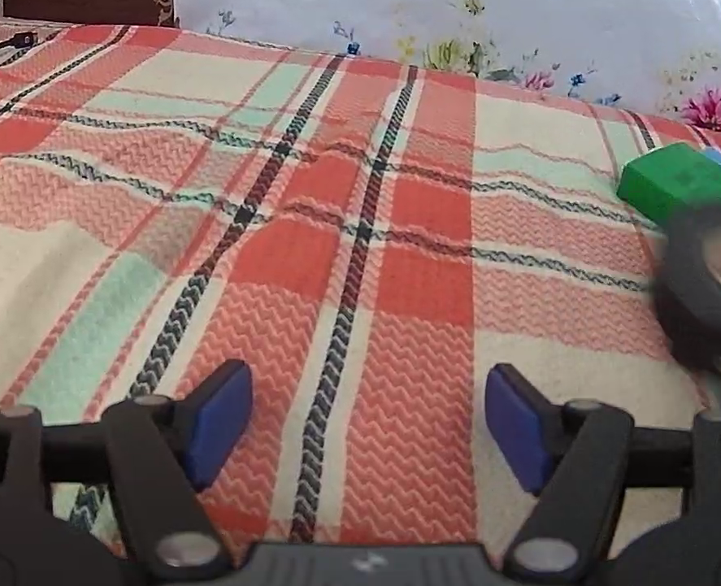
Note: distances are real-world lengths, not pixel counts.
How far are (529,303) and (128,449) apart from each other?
145mm

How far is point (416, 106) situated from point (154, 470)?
261 mm

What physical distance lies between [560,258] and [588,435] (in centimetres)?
13.7

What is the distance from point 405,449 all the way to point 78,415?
0.082 metres

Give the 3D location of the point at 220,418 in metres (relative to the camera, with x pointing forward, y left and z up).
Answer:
(0.119, 0.028, -0.026)

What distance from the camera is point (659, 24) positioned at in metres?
0.346

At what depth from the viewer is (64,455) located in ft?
0.287

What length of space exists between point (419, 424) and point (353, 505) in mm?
31

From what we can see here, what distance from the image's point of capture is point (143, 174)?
0.223 metres

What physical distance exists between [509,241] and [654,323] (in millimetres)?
62

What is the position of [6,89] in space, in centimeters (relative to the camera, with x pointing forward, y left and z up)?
(27.1, 18.9, 10.4)

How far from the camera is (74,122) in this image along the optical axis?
249 mm

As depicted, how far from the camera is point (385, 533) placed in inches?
5.08

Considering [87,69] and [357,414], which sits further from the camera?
[87,69]

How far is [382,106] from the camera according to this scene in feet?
0.969

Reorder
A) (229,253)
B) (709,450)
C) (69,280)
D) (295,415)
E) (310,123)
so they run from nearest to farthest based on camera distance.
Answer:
(709,450)
(295,415)
(69,280)
(229,253)
(310,123)

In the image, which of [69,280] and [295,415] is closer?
[295,415]

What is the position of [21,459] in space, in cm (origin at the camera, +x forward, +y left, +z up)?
(7.7, 4.9, -2.5)

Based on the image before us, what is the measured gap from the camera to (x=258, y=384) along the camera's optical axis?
0.519ft

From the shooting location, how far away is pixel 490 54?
38.0cm

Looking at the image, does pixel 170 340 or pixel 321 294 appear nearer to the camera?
pixel 170 340

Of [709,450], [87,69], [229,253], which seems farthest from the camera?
[87,69]

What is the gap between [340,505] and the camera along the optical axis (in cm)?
13.4
